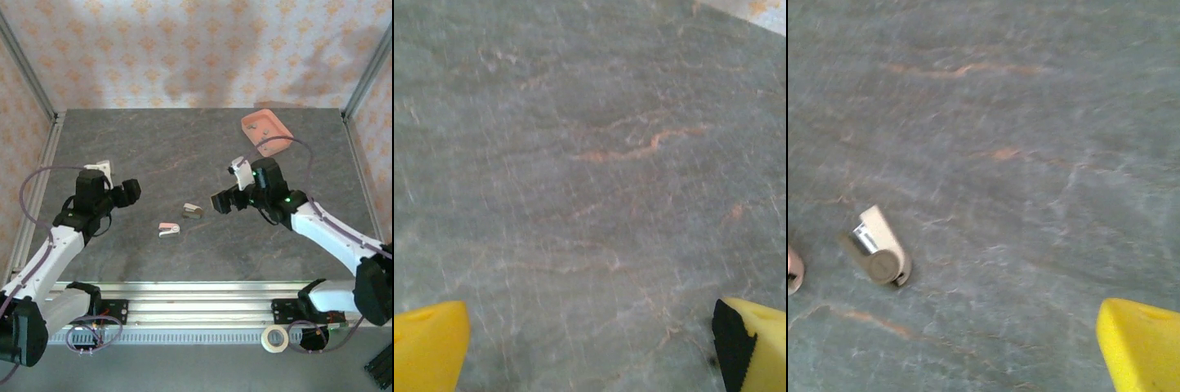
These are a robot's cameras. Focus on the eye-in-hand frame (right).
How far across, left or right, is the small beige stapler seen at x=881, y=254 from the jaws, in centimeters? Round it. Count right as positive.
-4
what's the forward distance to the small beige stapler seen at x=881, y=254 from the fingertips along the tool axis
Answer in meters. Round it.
0.13
